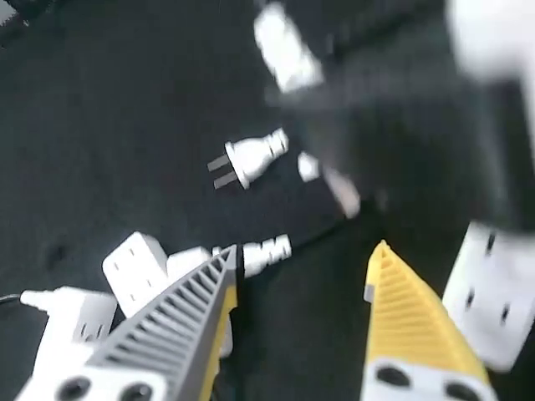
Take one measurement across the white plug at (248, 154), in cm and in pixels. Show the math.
True size ≈ 5.1 cm
Edge pixels: (214, 187), (275, 130)
Size in the image = √((275 − 214)² + (187 − 130)²) = 83 px
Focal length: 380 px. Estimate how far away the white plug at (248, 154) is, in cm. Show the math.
Distance from the camera = focal length × true size ÷ size in the image = 380 × 5.1 ÷ 83 = 23.3 cm
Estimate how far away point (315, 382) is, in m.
0.18
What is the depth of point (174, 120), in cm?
26.8
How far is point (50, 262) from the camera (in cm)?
26.2
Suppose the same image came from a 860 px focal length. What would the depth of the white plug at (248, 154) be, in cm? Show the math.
Distance from the camera = focal length × true size ÷ size in the image = 860 × 5.1 ÷ 83 = 52.8 cm
